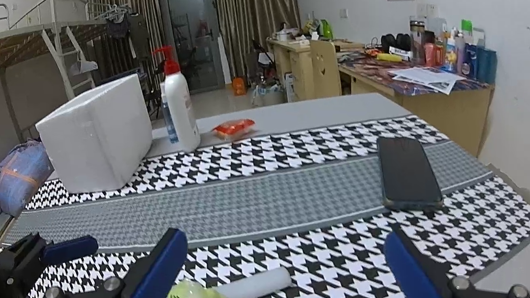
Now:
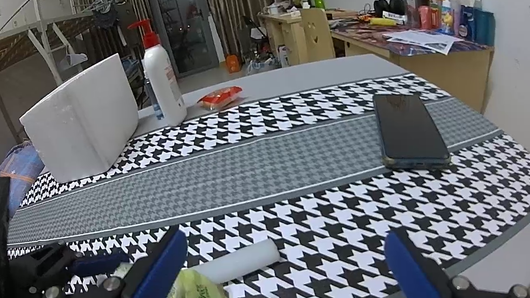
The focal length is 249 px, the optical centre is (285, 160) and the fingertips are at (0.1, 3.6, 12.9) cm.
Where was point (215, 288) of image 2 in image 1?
out of view
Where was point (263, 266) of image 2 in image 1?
[276, 289]
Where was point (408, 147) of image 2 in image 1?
[406, 190]
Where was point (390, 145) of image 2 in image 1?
[389, 187]
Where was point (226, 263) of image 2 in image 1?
[242, 285]
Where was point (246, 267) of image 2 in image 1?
[260, 289]
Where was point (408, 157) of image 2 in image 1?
[405, 199]
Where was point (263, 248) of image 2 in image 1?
[276, 274]
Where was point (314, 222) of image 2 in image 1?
[321, 254]
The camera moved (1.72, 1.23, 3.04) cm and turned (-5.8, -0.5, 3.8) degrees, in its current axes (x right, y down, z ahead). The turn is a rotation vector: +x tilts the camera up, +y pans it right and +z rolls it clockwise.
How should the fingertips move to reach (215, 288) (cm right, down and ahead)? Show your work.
Match in image 1: out of view, so can't triangulate
Depth by eye ≈ 15.8 cm
Right of the camera ≈ -5.1 cm
Down from the camera ≈ 9.3 cm
From the fingertips = (right, down, depth) − fingertips = (-5.1, 9.3, 15.8) − (0.1, 3.6, 12.9) = (-5.2, 5.7, 2.9) cm
Would closing now pinch that exact spot? no
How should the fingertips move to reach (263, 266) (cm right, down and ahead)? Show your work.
Match in image 1: (276, 289)
Lens distortion: too large to triangulate
Depth by eye ≈ 17.1 cm
Right of the camera ≈ -1.6 cm
Down from the camera ≈ 7.8 cm
From the fingertips = (right, down, depth) − fingertips = (-1.6, 7.8, 17.1) − (0.1, 3.6, 12.9) = (-1.7, 4.2, 4.2) cm
Would closing now pinch that exact spot? no
